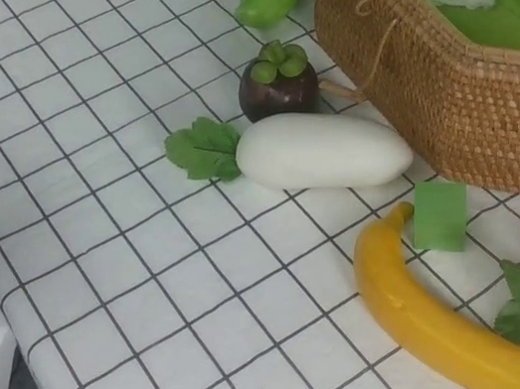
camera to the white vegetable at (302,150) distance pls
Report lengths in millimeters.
That's 649 mm.
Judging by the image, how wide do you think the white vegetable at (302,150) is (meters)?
Best guess: 0.053 m.
